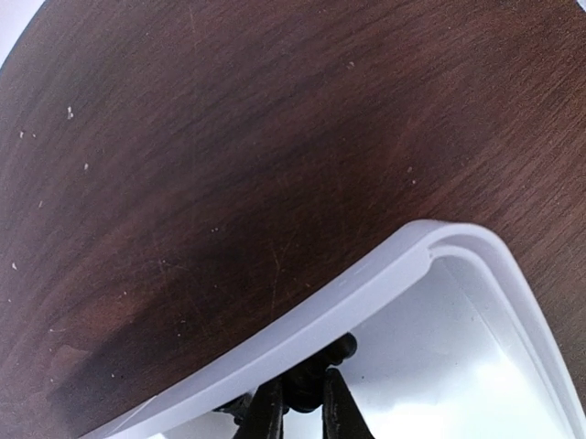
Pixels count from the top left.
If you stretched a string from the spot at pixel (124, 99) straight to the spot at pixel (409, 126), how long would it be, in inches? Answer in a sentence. The distance of the spot at pixel (124, 99) from the spot at pixel (409, 126) is about 4.6 inches.
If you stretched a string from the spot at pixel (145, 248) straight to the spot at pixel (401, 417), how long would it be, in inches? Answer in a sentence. The distance of the spot at pixel (145, 248) from the spot at pixel (401, 417) is about 4.6 inches.
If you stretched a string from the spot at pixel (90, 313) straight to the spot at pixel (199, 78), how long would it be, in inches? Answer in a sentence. The distance of the spot at pixel (90, 313) from the spot at pixel (199, 78) is about 4.8 inches.
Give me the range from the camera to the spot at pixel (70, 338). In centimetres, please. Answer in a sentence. From the viewpoint of this photo, the spot at pixel (70, 338) is 13.1 centimetres away.
